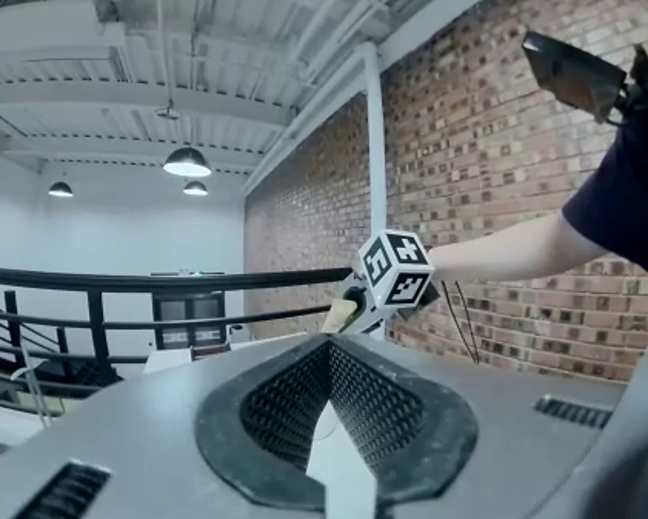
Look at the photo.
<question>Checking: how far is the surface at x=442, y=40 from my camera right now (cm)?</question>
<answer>87.5 centimetres</answer>
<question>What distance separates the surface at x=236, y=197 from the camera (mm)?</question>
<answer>5538 millimetres</answer>
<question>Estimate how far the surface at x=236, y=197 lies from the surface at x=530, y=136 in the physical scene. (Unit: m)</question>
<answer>5.855 metres</answer>
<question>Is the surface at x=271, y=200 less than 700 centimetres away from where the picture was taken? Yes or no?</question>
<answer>Yes</answer>
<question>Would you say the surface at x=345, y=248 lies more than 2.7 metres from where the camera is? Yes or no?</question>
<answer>No</answer>
